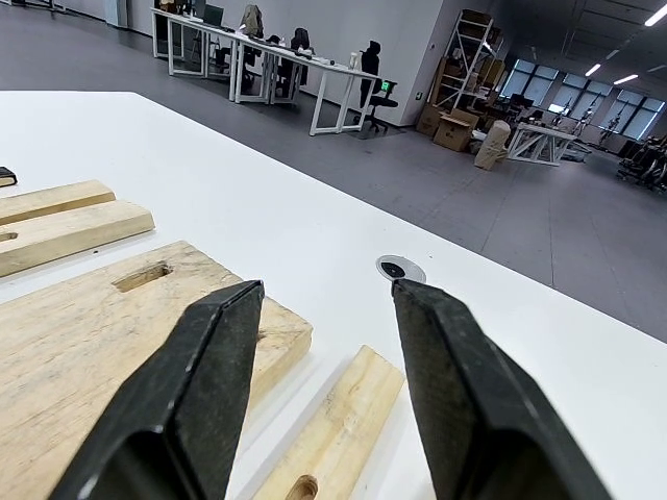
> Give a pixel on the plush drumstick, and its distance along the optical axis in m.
not in view
